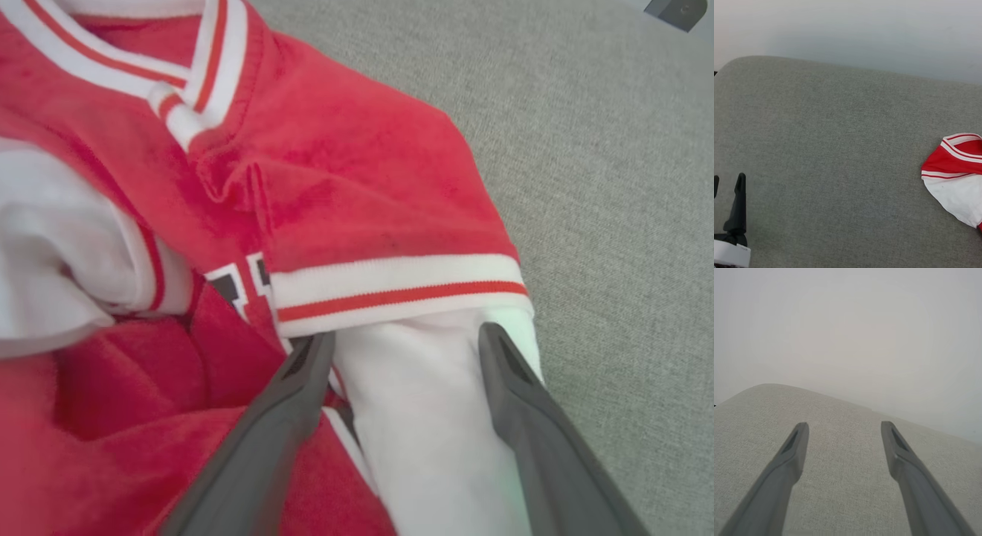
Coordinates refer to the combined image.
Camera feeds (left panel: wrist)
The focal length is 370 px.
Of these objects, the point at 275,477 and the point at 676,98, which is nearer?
the point at 275,477

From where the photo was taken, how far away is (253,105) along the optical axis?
0.13 m

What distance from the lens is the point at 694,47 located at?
199mm

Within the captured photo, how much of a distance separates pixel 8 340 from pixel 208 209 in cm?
5.2

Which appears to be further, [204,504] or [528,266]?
[528,266]

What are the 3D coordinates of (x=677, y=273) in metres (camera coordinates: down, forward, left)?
(0.002, 0.145, -0.142)

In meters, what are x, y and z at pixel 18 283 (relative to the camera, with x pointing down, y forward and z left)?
(0.004, 0.085, 0.072)

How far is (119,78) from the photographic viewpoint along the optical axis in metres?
0.13

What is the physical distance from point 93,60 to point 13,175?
0.197 ft

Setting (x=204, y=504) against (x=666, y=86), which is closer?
(x=204, y=504)

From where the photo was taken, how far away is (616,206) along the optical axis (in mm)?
154

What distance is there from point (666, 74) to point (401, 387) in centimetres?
23.1

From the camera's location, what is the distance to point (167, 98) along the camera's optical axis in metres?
0.12

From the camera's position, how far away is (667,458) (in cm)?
12.3

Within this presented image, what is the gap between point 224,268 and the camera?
0.10 m

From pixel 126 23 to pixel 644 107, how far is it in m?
0.24

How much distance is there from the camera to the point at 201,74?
12.9 centimetres
